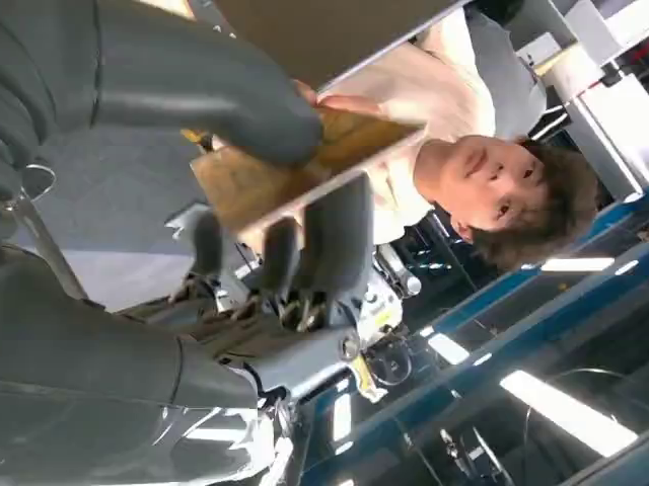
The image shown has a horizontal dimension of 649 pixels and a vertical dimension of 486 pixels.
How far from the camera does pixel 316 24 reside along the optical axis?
10.81 inches

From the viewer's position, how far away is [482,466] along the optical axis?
1.974m

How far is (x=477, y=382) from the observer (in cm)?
416.5

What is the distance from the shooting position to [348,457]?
3991 millimetres

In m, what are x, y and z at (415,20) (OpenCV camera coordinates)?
(0.054, -0.133, 0.263)

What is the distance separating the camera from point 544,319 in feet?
13.596

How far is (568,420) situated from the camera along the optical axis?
2.653 metres

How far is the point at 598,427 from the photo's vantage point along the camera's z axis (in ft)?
7.967

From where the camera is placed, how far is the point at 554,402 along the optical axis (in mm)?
2907

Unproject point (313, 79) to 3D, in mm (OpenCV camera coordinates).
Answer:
(-6, -97, 262)

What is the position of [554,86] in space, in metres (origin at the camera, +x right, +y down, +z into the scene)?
(1.468, -1.002, 2.814)

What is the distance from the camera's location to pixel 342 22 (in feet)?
0.890
